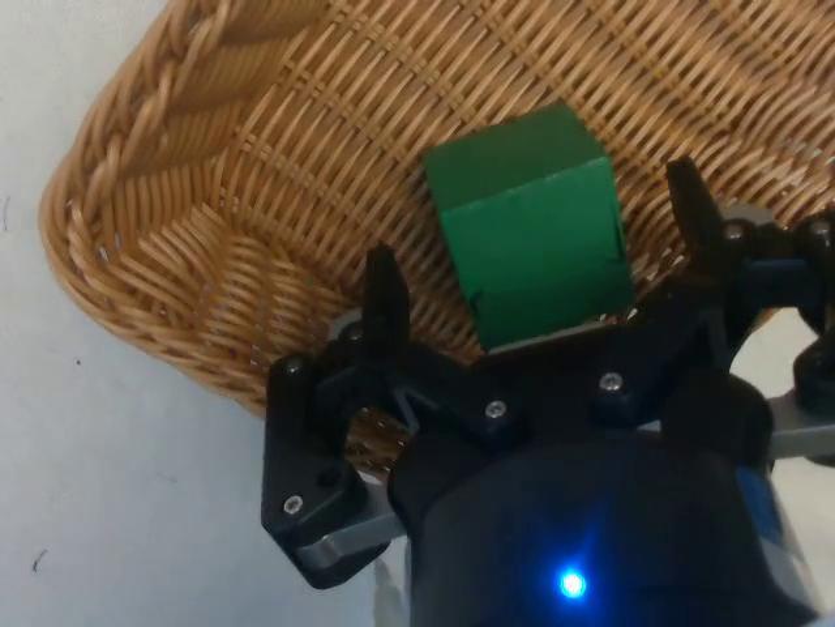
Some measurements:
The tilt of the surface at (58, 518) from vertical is 90 deg.
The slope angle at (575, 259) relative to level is 2 deg.
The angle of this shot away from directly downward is 32 deg.
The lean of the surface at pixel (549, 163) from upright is 1 deg.
